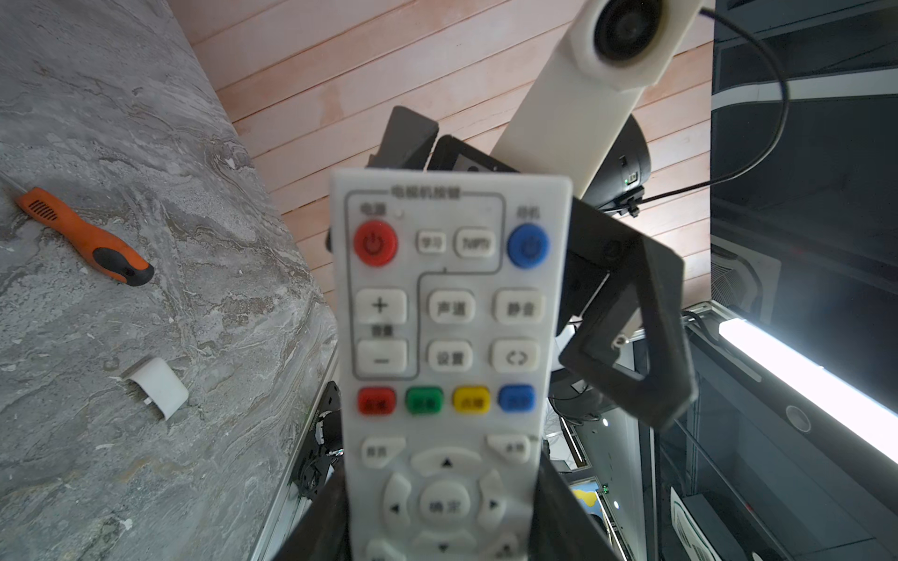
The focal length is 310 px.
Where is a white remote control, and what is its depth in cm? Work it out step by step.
Location: (450, 244)
Opposite edges: (341, 364), (548, 370)
Size in pixels = sqrt((548 - 341)^2 + (370 - 364)^2) = 207 px
True size: about 4.7 cm
Depth = focal length * true size / size in pixels = 310 * 4.7 / 207 = 7.0 cm
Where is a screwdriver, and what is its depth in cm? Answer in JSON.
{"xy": [110, 255], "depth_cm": 29.5}
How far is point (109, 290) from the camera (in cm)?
30.8
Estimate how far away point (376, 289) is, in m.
0.065
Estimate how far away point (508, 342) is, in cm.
6.9
